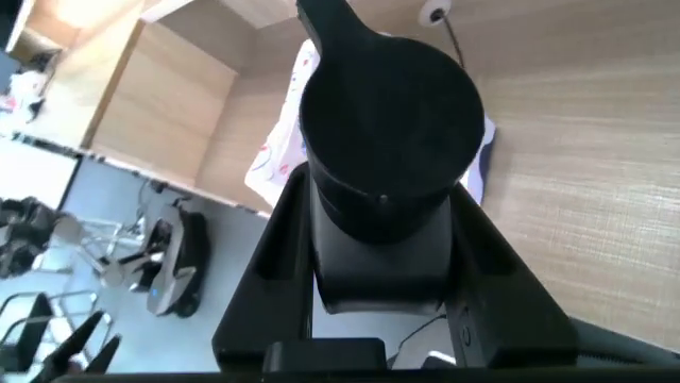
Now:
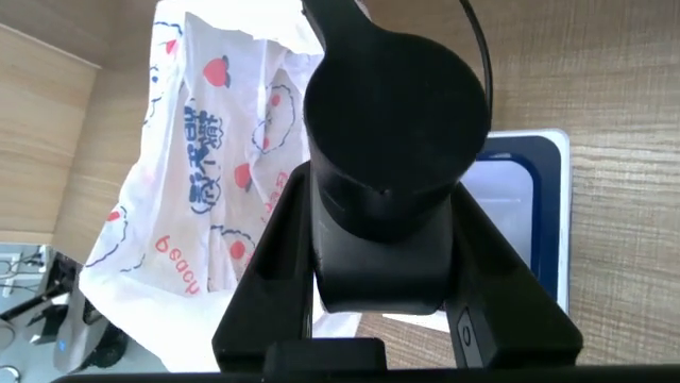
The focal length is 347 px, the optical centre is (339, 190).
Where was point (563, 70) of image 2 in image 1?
[503, 84]
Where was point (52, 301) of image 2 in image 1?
[151, 257]
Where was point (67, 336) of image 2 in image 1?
[159, 286]
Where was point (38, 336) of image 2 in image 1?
[136, 285]
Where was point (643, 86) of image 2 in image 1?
[534, 93]
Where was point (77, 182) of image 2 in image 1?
[216, 147]
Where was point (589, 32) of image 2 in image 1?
[517, 66]
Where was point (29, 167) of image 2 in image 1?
[191, 134]
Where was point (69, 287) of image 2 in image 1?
[164, 249]
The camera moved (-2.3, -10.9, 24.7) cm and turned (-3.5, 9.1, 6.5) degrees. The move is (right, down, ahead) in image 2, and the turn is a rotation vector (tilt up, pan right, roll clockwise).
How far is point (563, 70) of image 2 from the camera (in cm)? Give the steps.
Same point in image 1: (503, 84)
Lens distortion: small
With the camera's turn undone = (503, 84) rotated by (3.5, -9.1, -6.5) degrees = (429, 53)
Disparity in x = 429 - 563 = -134 px
Pixels from centre = 429 - 339 = 90 px
Depth = (focal length * move right - pixels from centre * move ahead) / disparity = (347 * (-2.3) - 90 * 24.7) / (-134) = (-798.1 - 2223) / (-134) = -3021.1 / (-134) = 22.5 cm
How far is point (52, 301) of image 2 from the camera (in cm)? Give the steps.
Same point in image 1: (151, 257)
Lens distortion: small
With the camera's turn undone = (151, 257) rotated by (3.5, -9.1, -6.5) degrees = (84, 267)
Disparity in y = 267 - 301 = -34 px
Pixels from centre = 267 - 190 = 77 px
Depth = (focal length * move down - pixels from centre * move ahead) / disparity = (347 * (-10.9) - 77 * 24.7) / (-34) = (-3782.3 - 1901.9) / (-34) = -5684.2 / (-34) = 167.2 cm
